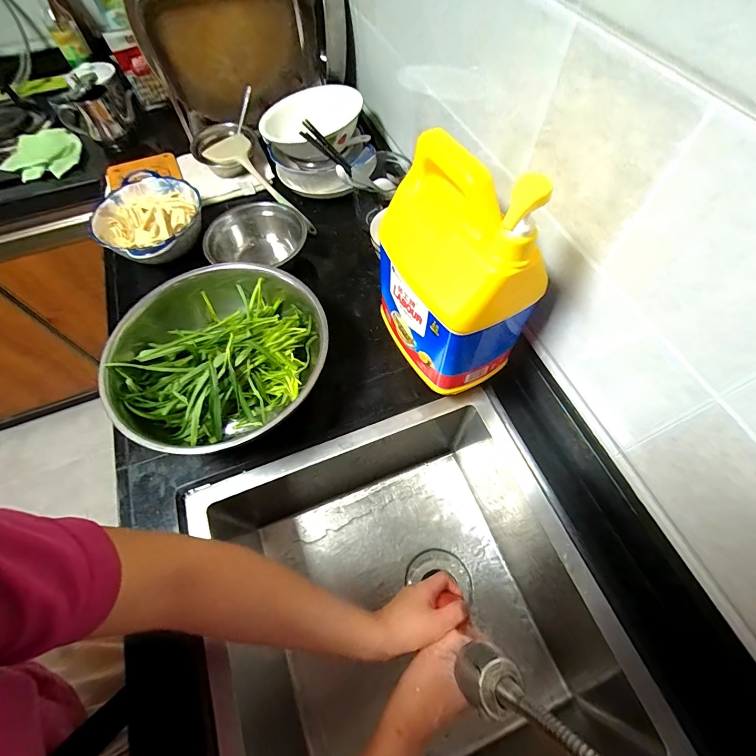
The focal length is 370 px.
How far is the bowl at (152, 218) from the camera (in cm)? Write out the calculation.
Edge pixels: (89, 222), (202, 222)
Physical size ≈ 21.0 cm
Size in pixels = 202 - 89 = 113 px
Distance = focal length · physical size / size in pixels = 370 · 21.0 / 113 = 68.8 cm
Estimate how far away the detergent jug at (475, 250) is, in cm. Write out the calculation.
Edge pixels: (440, 127), (440, 394)
Physical size ≈ 31.3 cm
Size in pixels = 394 - 127 = 267 px
Distance = focal length · physical size / size in pixels = 370 · 31.3 / 267 = 43.4 cm
